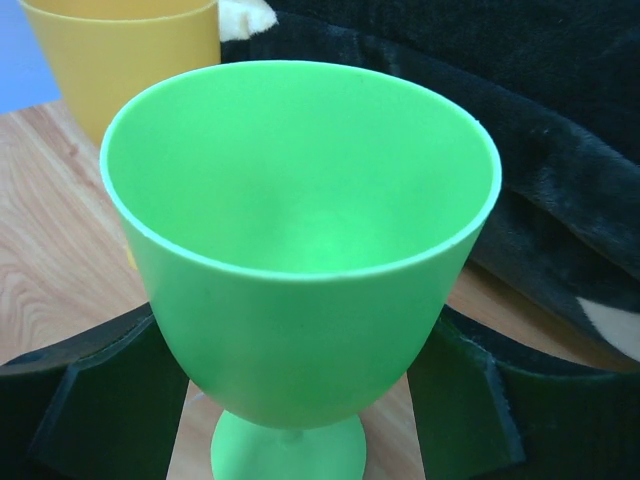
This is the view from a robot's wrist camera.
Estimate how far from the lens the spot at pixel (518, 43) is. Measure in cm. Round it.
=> 18 centimetres
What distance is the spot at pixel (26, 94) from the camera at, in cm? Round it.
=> 43 centimetres
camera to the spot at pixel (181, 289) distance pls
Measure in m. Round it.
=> 0.06 metres
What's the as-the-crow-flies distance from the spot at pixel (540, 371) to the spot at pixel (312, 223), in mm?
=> 88 millimetres
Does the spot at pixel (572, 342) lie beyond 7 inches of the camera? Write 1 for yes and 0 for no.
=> 1
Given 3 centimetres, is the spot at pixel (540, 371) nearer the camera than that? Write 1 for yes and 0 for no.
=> 0
